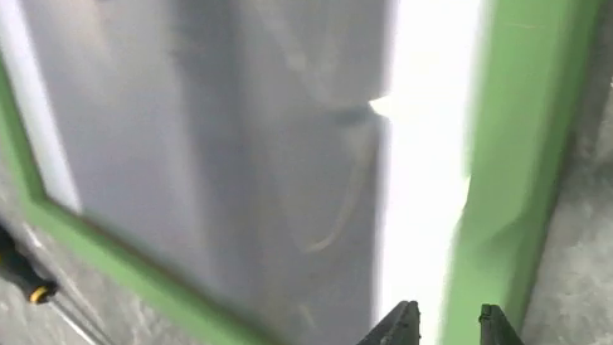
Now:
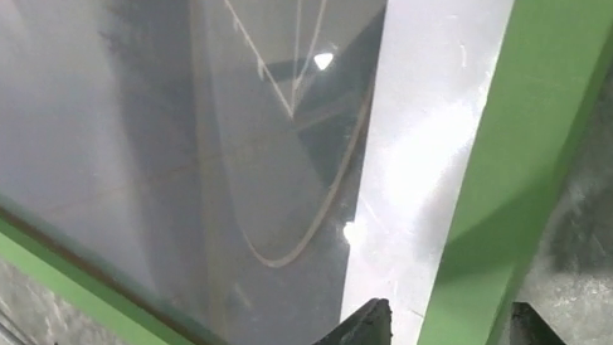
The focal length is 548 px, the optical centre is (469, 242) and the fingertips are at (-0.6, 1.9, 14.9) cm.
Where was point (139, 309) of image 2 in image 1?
[208, 308]
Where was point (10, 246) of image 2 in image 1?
[104, 259]
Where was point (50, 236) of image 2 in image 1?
[136, 246]
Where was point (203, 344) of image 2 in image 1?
[264, 337]
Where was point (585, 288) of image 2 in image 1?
[600, 230]
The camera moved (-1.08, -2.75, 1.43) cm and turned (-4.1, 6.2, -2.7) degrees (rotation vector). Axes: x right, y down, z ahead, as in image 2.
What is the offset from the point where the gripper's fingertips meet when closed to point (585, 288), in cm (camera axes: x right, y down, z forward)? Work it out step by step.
Same point in image 1: (600, 230)
Lens distortion: small
With the camera's turn undone = (600, 230) rotated by (4.1, -6.2, 2.7) degrees = (540, 196)
Disparity in y = 196 − 288 = -92 px
Pixels from centre = 196 − 242 = -46 px
Depth = (focal length × move down − pixels from centre × move ahead) / disparity = (548 × (-2.75) − (-46) × 1.43) / (-92) = (-1507 − (-65.78)) / (-92) = -1441.22 / (-92) = 15.7 cm
Right of the camera = (x − centre x) × depth / focal length = (585 − 469) × 15.7 / 548 = 3.3 cm
Down from the camera = (y − centre y) × depth / focal length = (288 − 242) × 15.7 / 548 = 1.3 cm
Offset = (right, down, depth) − fingertips = (3.3, 1.3, 15.7) − (-0.6, 1.9, 14.9) = (3.9, -0.6, 0.8) cm
Would the fingertips close on that exact spot? maybe
